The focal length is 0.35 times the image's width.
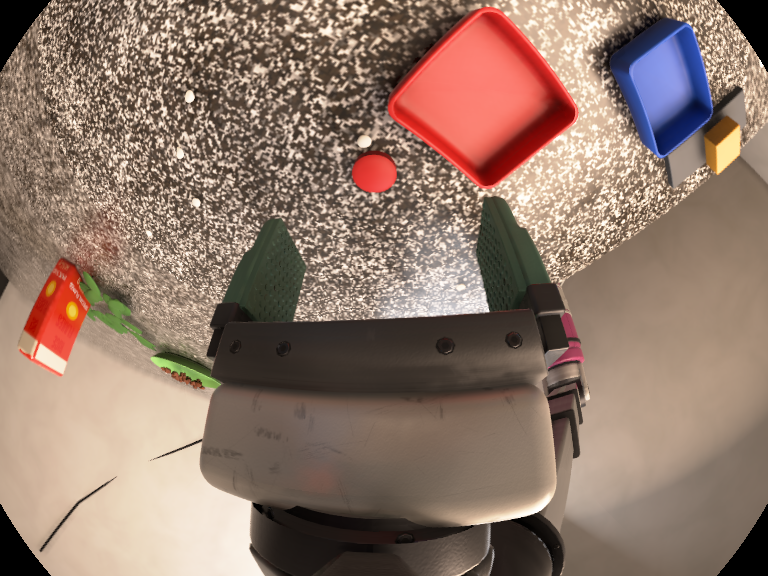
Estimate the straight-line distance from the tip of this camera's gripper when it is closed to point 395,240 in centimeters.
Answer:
11.4

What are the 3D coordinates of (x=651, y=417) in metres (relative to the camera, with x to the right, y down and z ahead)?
(1.407, 0.681, 0.756)

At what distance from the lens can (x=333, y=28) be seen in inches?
3.88

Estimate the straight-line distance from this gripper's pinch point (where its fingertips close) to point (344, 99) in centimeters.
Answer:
9.7

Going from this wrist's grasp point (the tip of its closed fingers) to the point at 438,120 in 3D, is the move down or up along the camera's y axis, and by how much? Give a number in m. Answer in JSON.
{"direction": "up", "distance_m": 0.082}

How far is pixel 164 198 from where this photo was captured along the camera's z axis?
190mm

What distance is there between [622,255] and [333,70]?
192.6 centimetres

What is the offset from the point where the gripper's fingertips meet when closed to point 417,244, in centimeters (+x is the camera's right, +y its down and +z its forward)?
(3.2, -1.4, 11.6)

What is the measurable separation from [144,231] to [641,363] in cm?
191.9

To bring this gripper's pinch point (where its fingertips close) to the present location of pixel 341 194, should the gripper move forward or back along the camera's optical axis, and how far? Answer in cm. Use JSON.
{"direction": "forward", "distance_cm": 7.3}

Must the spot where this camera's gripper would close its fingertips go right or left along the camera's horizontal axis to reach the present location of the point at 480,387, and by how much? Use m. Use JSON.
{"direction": "right", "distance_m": 0.023}

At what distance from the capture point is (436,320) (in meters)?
0.07

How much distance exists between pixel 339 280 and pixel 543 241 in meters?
0.22

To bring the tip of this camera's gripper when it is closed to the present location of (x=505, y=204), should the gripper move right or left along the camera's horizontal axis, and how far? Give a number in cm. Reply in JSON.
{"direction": "right", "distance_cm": 5.2}

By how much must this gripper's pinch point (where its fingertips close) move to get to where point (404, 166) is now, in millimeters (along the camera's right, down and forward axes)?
(15, -62, 51)

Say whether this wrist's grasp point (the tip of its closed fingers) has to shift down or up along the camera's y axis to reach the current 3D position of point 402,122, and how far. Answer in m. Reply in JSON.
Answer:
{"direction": "up", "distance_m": 0.067}

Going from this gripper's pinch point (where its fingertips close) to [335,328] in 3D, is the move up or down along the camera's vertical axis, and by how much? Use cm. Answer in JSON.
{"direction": "down", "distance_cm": 3.8}

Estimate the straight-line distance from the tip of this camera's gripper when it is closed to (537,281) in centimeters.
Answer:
7.7

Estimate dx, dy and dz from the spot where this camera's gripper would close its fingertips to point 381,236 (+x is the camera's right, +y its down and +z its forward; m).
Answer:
(-0.002, -0.020, 0.109)

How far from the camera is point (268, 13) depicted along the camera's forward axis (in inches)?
3.32
